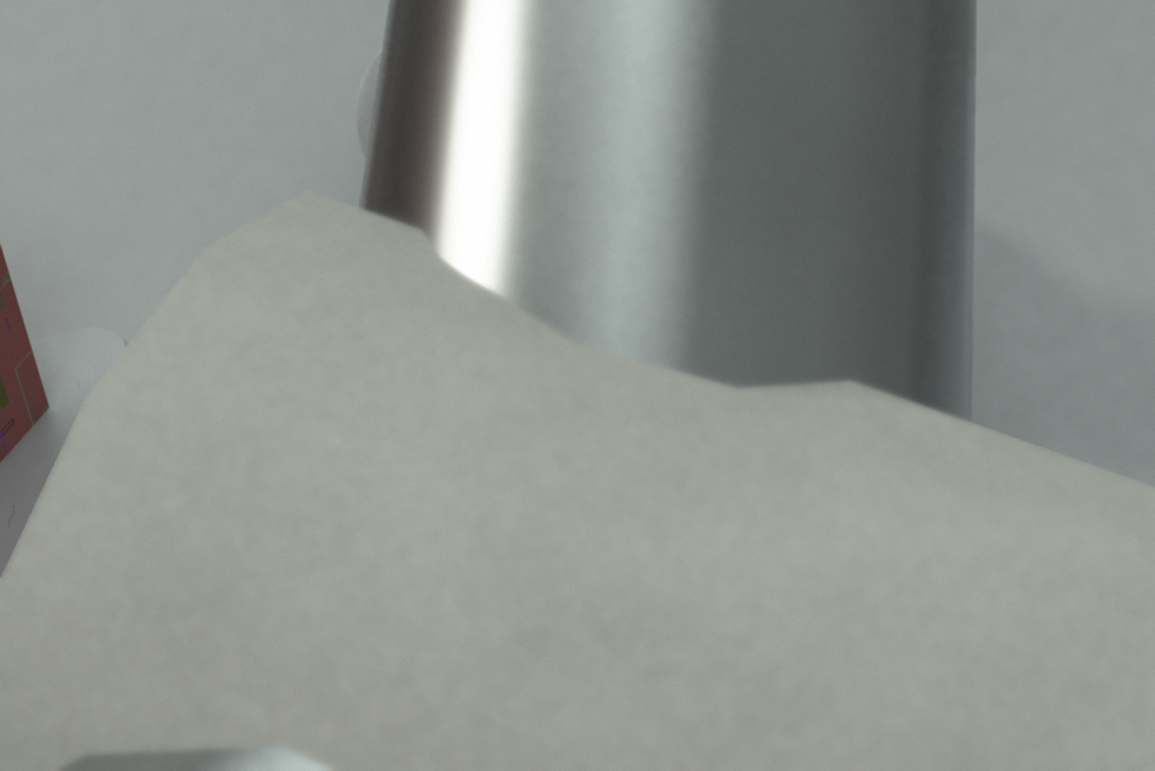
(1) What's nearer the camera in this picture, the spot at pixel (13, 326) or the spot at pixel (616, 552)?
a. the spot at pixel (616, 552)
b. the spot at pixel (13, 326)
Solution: a
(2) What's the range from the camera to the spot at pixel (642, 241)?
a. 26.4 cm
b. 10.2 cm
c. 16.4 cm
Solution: c
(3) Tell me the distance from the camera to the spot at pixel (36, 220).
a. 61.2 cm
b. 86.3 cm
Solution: a
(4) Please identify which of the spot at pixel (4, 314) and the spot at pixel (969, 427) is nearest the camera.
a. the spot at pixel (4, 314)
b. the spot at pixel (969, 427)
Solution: b
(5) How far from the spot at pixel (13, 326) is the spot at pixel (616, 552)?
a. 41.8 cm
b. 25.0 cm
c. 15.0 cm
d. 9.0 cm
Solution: a
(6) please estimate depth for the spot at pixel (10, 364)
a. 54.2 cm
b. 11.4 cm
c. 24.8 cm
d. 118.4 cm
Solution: a
